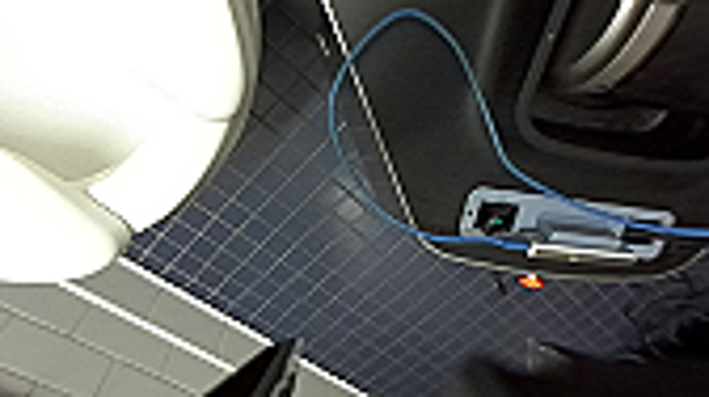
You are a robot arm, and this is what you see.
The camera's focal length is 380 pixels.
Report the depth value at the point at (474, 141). 0.341 metres.
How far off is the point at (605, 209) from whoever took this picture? 0.374 metres.
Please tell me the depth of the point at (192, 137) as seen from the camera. 0.229 metres.
